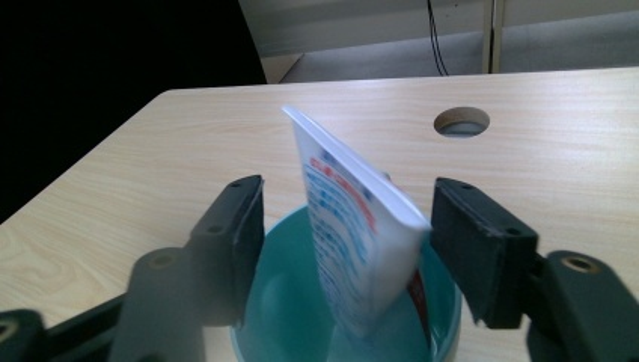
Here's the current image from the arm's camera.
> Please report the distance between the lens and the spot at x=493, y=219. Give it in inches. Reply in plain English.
Seen from the camera, the spot at x=493, y=219 lies at a depth of 2.9 in.
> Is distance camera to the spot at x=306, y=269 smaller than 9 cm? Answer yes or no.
no
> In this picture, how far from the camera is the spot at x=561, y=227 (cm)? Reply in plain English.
The estimated depth of the spot at x=561, y=227 from the camera is 21.2 cm.
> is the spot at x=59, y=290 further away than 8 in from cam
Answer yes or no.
yes
